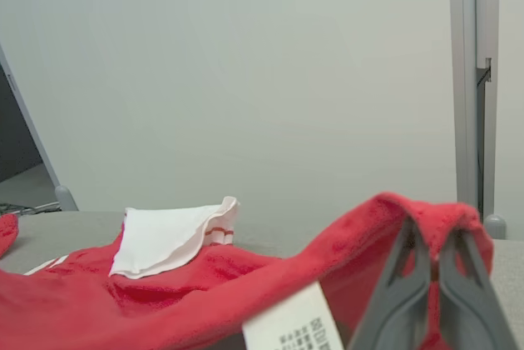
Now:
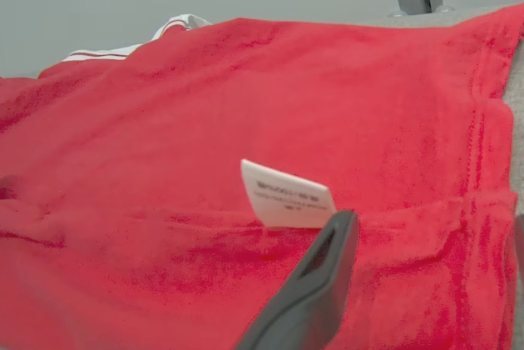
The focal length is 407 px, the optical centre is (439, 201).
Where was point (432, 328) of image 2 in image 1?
out of view
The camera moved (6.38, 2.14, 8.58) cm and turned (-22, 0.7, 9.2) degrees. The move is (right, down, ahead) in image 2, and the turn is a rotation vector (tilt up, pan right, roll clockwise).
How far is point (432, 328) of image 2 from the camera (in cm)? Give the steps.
Match in image 1: out of view, so can't triangulate
Depth by eye ≈ 12.0 cm
